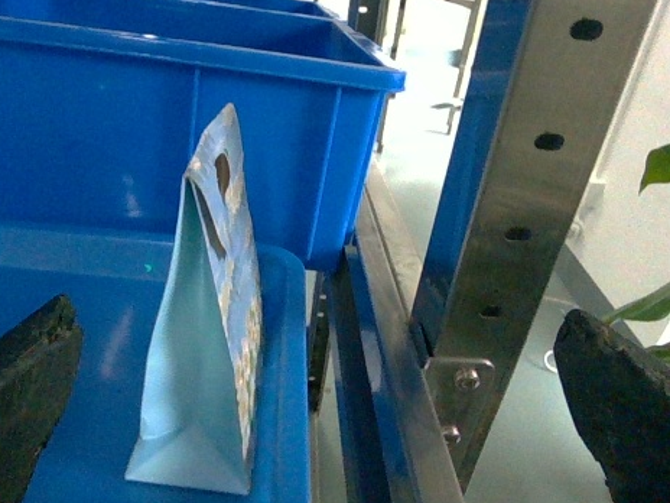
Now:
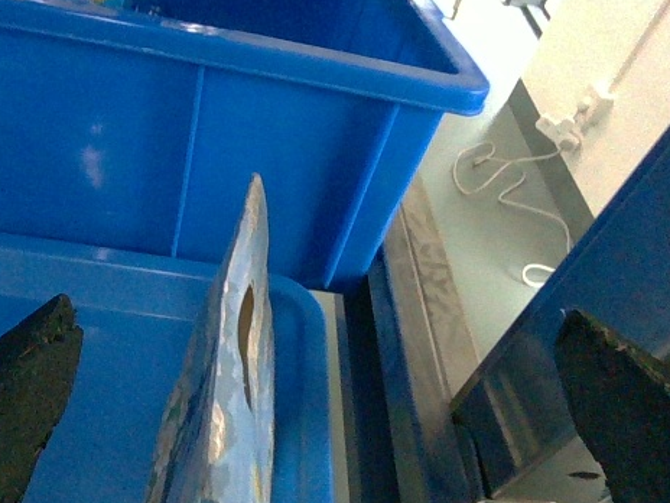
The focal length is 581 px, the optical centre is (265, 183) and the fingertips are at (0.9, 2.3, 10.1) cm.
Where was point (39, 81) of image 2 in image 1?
[78, 91]
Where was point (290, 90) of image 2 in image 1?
[264, 85]
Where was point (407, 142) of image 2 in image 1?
[355, 120]
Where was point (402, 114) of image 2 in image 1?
[346, 97]
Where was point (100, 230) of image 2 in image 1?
[125, 217]
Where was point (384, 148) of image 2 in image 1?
[336, 123]
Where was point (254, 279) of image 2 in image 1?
[229, 152]
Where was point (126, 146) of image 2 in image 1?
[144, 141]
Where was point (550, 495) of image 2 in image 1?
[483, 350]
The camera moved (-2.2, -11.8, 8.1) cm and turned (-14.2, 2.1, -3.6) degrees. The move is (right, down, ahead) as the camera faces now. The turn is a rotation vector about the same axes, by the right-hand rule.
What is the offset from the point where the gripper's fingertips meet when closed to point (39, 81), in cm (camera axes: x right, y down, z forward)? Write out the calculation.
Same point in image 1: (78, 91)
Lens distortion: small
With the camera's turn undone = (78, 91) rotated by (14.2, -2.1, 3.6) degrees = (50, -82)
Disparity in y = -82 - 81 = -163 px
Pixels from centre = -82 - 183 = -265 px
Depth = (focal length * move down - pixels from centre * move ahead) / disparity = (581 * (-11.8) - (-265) * 8.1) / (-163) = (-6855.8 - (-2146.5)) / (-163) = -4709.3 / (-163) = 28.9 cm
Right of the camera = (x - centre x) * depth / focal length = (39 - 265) * 28.9 / 581 = -11.2 cm
Down from the camera = (y - centre y) * depth / focal length = (81 - 183) * 28.9 / 581 = -5.1 cm
From the fingertips = (right, down, depth) - fingertips = (-11.2, -5.1, 28.9) - (0.9, 2.3, 10.1) = (-12.1, -7.4, 18.8) cm
Between the fingers? no
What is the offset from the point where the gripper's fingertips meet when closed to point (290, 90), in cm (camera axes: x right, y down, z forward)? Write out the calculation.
Same point in image 1: (264, 85)
Lens distortion: small
With the camera's turn undone = (264, 85) rotated by (14.2, -2.1, 3.6) degrees = (253, -74)
Disparity in y = -74 - 90 = -164 px
Pixels from centre = -74 - 183 = -257 px
Depth = (focal length * move down - pixels from centre * move ahead) / disparity = (581 * (-11.8) - (-257) * 8.1) / (-164) = (-6855.8 - (-2081.7)) / (-164) = -4774.1 / (-164) = 29.1 cm
Right of the camera = (x - centre x) * depth / focal length = (290 - 265) * 29.1 / 581 = 1.3 cm
Down from the camera = (y - centre y) * depth / focal length = (90 - 183) * 29.1 / 581 = -4.7 cm
From the fingertips = (right, down, depth) - fingertips = (1.3, -4.7, 29.1) - (0.9, 2.3, 10.1) = (0.4, -7.0, 19.0) cm
Between the fingers? no
